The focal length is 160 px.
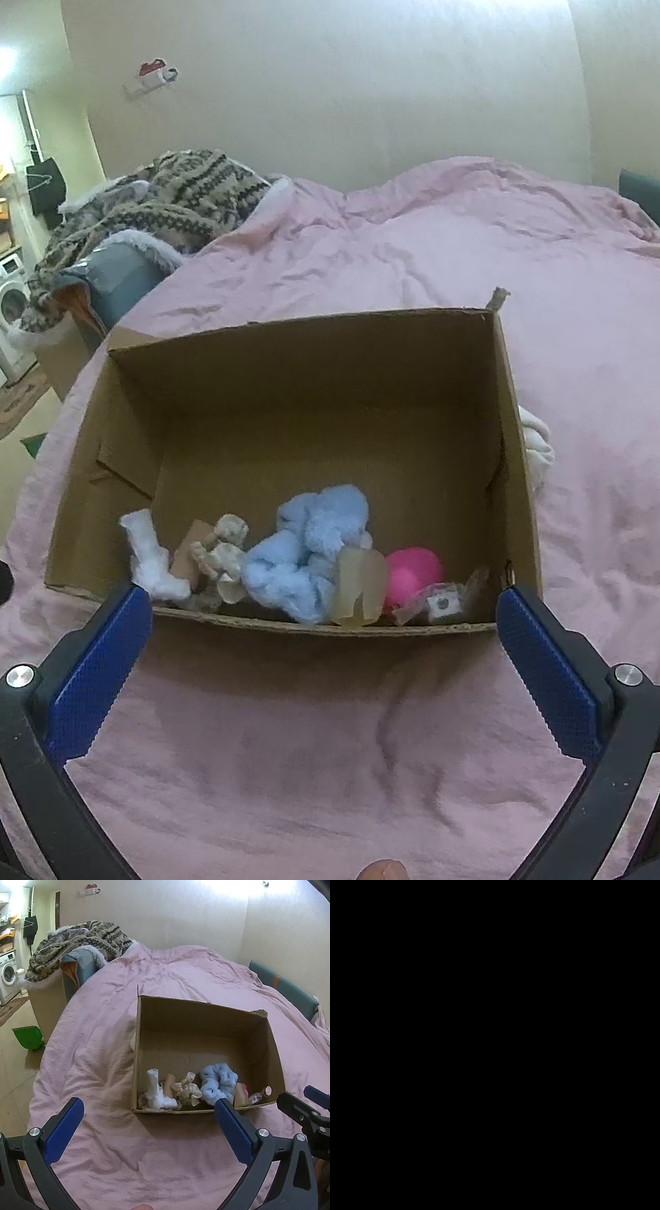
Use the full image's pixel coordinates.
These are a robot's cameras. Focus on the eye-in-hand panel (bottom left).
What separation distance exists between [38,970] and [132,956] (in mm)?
569

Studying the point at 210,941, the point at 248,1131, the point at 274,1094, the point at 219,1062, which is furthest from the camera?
the point at 210,941

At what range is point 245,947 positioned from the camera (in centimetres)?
145.4

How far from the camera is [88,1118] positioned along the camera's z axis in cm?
21.6

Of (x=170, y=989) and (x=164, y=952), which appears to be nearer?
(x=170, y=989)

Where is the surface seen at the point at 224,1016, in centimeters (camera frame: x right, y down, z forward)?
(12.2, -5.9, 30.1)

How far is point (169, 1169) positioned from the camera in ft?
0.605

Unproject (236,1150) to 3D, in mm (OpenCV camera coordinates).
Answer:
(43, 59, 68)

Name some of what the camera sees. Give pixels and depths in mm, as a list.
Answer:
- beige knotted toy (187, 1087): 268 mm
- open cardboard box (202, 1022): 321 mm
- white sock (157, 1091): 242 mm
- green bin (28, 1037): 783 mm
- patterned blanket (80, 943): 495 mm
- bed cover (105, 1083): 296 mm

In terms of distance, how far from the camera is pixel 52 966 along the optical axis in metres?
0.512

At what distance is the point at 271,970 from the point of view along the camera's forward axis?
111.1 cm

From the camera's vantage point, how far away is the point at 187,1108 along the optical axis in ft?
0.922

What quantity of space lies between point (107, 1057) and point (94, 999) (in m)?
0.219

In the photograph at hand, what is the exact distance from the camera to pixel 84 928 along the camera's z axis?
2.149ft

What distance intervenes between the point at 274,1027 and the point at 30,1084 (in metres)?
1.435

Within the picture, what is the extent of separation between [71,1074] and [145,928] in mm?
1627

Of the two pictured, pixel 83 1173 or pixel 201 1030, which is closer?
pixel 83 1173

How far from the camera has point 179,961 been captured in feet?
4.225
